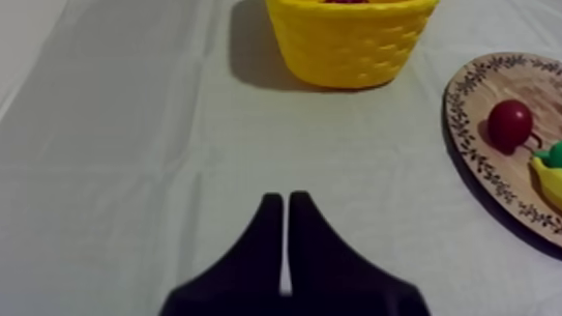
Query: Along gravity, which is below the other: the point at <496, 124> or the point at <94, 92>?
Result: the point at <94, 92>
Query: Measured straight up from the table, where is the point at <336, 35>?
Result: roughly 0.080 m
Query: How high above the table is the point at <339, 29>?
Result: roughly 0.087 m
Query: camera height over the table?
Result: roughly 0.286 m
